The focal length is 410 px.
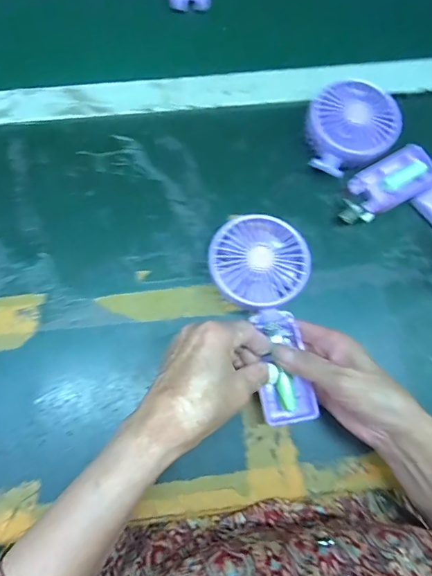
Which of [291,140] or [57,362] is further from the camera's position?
[291,140]

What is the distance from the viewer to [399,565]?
0.257m

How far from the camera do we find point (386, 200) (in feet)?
1.406

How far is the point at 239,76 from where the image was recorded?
455 millimetres

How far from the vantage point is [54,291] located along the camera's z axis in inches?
15.13

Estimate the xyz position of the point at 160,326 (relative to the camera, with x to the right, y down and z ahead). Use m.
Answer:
(-0.054, 0.036, 0.385)

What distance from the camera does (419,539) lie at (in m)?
0.279

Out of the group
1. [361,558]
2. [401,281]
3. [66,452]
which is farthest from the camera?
[401,281]

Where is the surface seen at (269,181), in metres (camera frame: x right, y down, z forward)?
(0.056, -0.115, 0.433)

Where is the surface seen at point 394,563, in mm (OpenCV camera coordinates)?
(108, 167, 258)

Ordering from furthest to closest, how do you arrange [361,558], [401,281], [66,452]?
[401,281] > [66,452] > [361,558]

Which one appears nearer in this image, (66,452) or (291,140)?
(66,452)

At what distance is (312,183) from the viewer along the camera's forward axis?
1.416 ft

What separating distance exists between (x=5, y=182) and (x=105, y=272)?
14.4cm

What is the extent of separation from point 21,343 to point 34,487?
0.125 m

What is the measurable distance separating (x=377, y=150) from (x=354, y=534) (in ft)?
1.102

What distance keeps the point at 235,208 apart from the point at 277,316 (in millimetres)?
127

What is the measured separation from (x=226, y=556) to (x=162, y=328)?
0.189 metres

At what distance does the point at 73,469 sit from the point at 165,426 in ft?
0.471

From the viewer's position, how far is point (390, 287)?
41.5 cm

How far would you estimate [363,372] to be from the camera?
1.058 feet

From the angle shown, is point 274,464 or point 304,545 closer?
point 304,545

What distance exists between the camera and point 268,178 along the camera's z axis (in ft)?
1.422
